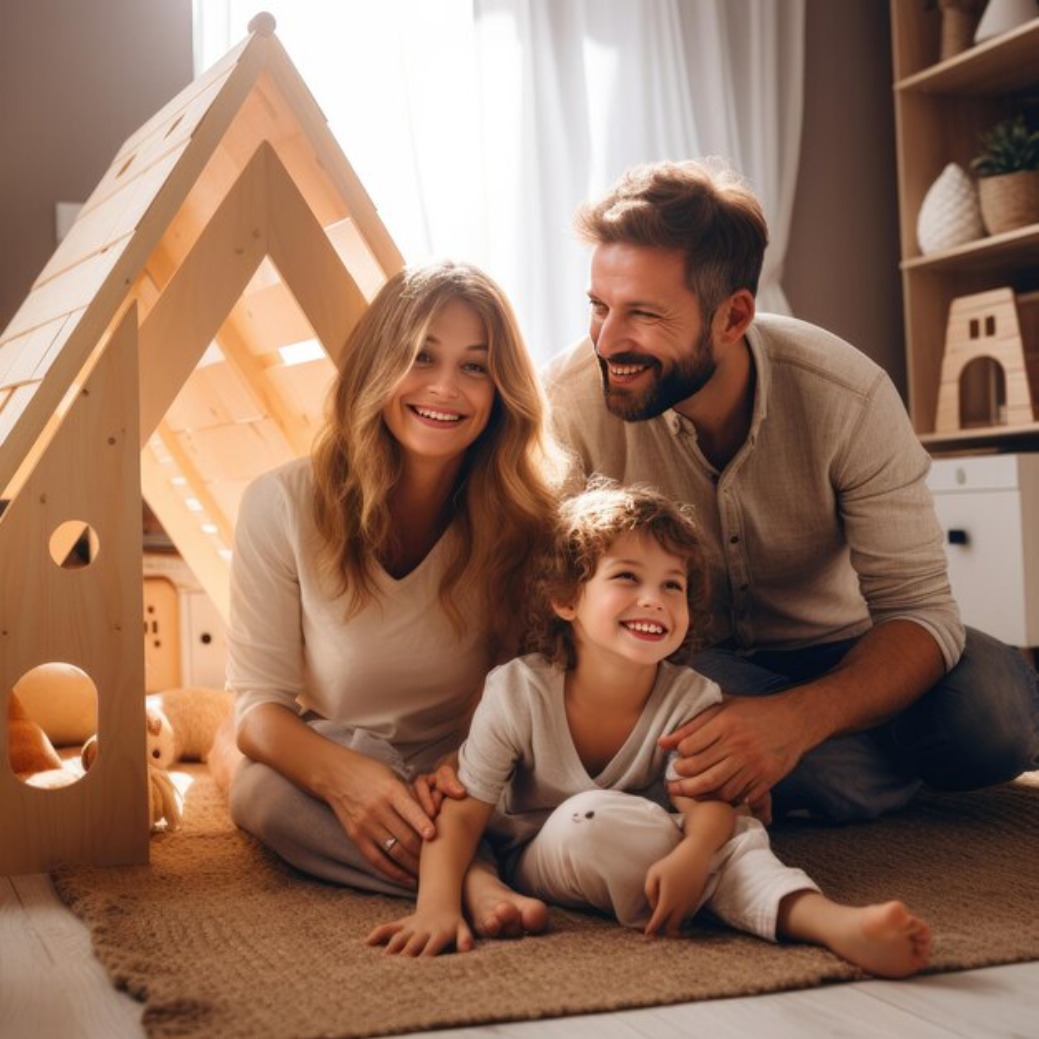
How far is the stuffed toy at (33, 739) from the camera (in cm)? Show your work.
Edges: (9, 694), (57, 770)
Physical span ≈ 12.0 cm
Span in the image = √((57 - 9)² + (770 - 694)²) = 90 px
Focal length ≈ 1300 px
Distance = focal length × physical span / span in the image = 1300 × 12.0 / 90 = 173.3 cm
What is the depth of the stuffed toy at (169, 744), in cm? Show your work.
Edges: (218, 689), (152, 829)
Physical span ≈ 25.3 cm
Span in the image = √((218 - 152)² + (829 - 689)²) = 155 px
Distance = focal length × physical span / span in the image = 1300 × 25.3 / 155 = 212.2 cm
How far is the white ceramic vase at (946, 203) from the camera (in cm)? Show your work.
Edges: (950, 163), (950, 249)
Physical span ≈ 19.4 cm
Span in the image = 249 - 163 = 86 px
Distance = focal length × physical span / span in the image = 1300 × 19.4 / 86 = 293.3 cm
